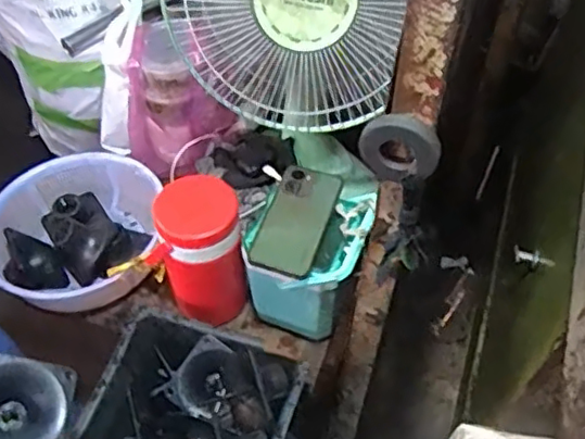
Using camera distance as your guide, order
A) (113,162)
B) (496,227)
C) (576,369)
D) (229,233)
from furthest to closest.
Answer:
(496,227), (113,162), (229,233), (576,369)

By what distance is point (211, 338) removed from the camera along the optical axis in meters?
0.848

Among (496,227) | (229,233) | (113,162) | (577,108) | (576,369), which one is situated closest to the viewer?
(576,369)

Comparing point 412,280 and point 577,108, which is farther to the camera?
point 412,280

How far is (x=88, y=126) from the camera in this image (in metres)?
1.498

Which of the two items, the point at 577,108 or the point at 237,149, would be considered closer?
the point at 237,149

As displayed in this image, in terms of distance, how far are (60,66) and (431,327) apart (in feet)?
3.115

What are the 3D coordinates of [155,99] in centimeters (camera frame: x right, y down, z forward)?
(-21.3, -18.7, 104.1)

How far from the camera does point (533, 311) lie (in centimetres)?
90.4

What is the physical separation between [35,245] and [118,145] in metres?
0.218

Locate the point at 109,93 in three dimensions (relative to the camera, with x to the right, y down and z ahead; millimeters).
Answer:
(-286, -195, 1038)

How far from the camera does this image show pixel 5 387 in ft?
2.030

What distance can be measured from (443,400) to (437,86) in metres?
0.936

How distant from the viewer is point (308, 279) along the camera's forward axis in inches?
31.23

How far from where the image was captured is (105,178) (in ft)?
3.473

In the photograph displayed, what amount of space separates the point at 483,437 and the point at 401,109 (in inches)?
22.31

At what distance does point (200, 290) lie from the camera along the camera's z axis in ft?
2.999

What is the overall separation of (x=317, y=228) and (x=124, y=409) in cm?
34.6

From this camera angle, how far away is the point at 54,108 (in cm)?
145.1

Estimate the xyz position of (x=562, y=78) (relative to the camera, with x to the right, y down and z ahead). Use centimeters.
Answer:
(56.9, -29.6, 141.8)

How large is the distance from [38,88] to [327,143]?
0.723m

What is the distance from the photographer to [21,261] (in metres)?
1.000
